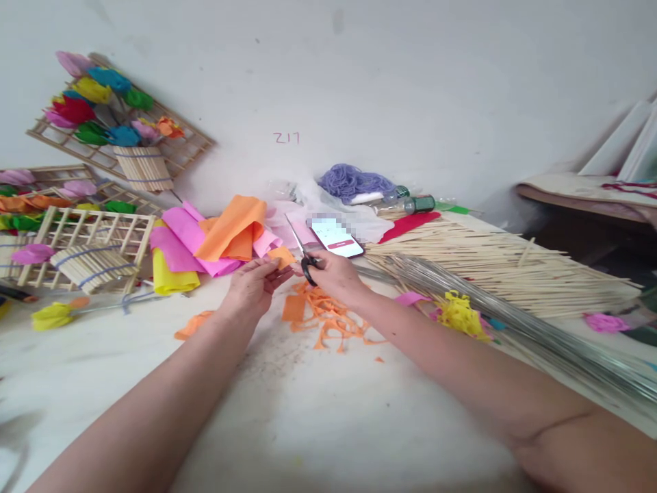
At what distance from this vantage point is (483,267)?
0.413 metres

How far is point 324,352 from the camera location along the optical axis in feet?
0.925

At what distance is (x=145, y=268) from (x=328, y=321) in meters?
0.359

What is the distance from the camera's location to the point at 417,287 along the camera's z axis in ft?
1.225

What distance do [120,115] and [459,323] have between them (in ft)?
2.387

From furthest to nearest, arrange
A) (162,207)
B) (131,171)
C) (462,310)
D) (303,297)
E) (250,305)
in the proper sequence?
(162,207), (131,171), (303,297), (462,310), (250,305)

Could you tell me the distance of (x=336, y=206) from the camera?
0.580 m

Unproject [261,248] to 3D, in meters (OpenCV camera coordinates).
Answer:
(-0.136, 0.004, 0.423)

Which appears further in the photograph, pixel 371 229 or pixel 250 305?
pixel 371 229

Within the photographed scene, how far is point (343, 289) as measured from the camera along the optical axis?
0.257 metres

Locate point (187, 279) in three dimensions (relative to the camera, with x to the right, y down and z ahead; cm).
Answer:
(-24.7, 7.7, 36.3)

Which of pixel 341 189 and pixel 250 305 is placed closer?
pixel 250 305

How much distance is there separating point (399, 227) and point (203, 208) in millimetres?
526

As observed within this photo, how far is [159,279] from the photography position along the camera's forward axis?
34.0 centimetres

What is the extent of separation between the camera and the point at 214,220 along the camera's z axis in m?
0.453

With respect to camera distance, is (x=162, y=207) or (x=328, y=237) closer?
(x=328, y=237)

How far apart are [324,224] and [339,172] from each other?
195mm

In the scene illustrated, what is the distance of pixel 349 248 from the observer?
18.10 inches

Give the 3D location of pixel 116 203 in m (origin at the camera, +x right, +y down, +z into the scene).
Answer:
(-0.447, -0.119, 0.424)

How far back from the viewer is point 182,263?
381 mm

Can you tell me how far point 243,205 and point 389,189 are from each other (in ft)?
1.239

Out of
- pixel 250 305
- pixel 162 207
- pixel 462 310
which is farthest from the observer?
pixel 162 207

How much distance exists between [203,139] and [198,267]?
14.94 inches
